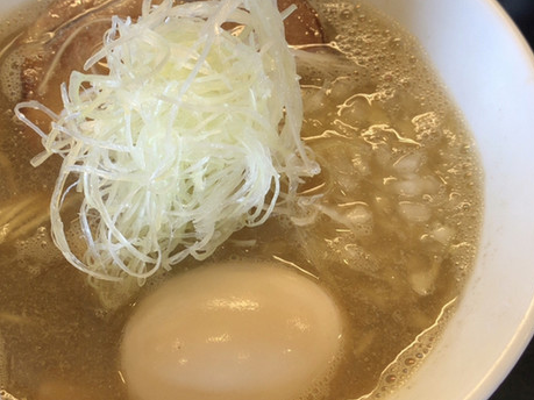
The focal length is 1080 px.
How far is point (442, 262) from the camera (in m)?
0.279
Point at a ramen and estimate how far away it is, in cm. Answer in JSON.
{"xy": [310, 238], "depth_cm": 28.4}
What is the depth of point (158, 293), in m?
0.273
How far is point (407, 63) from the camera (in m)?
0.314
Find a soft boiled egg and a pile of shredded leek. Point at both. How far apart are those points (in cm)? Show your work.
Soft boiled egg: at (230, 344), depth ~ 25.9 cm
Pile of shredded leek: at (177, 133), depth ~ 26.4 cm
Gap in the image plane ~ 5.3 cm
Depth gap = 26.4 - 25.9 = 0.5 cm
Total distance = sqrt(gap in the image plane**2 + depth gap**2) = sqrt(5.3**2 + 0.5**2) = 5.3 cm
